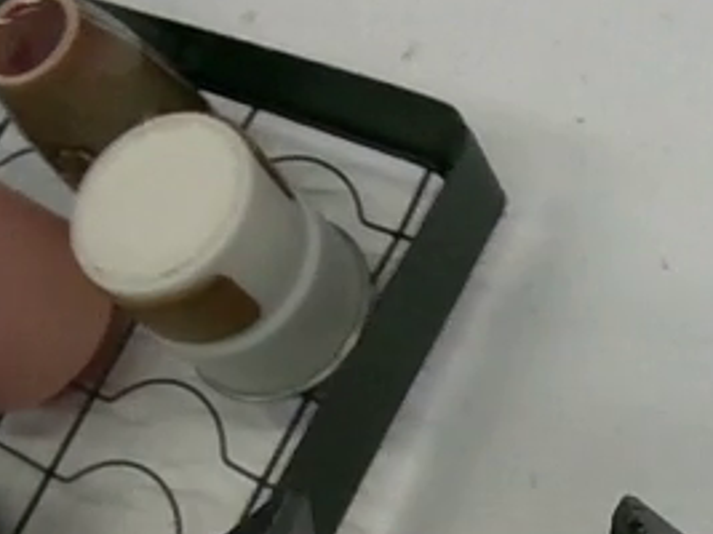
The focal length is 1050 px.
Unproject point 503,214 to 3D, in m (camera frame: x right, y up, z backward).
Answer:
(0.058, 0.020, -0.416)

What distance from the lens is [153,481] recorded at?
40.0 cm

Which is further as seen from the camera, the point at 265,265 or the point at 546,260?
the point at 546,260

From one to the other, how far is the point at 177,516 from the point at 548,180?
0.19m

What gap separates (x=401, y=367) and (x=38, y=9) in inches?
7.17

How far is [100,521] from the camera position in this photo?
1.320ft

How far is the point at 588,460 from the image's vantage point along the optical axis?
1.181 feet

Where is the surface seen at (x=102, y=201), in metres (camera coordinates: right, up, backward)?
(-0.079, 0.020, -0.345)

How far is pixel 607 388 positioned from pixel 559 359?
2.2cm

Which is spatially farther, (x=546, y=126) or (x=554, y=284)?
(x=546, y=126)

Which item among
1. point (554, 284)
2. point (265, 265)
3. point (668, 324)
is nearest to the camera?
point (265, 265)

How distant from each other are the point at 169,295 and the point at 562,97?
0.624 feet

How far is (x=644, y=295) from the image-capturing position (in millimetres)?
378

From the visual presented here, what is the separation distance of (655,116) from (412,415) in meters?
0.15

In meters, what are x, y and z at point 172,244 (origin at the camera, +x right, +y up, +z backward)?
(-0.055, 0.006, -0.326)

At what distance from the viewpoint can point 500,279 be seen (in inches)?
15.91

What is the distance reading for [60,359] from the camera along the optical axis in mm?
420

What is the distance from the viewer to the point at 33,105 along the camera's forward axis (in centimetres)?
38.9

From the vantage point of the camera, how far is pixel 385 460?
0.39 meters

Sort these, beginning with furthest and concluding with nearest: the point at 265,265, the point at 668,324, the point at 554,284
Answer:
the point at 554,284 → the point at 668,324 → the point at 265,265

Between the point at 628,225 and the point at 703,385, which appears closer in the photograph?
the point at 703,385

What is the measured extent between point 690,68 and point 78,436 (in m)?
0.28

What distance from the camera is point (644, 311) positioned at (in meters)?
0.38
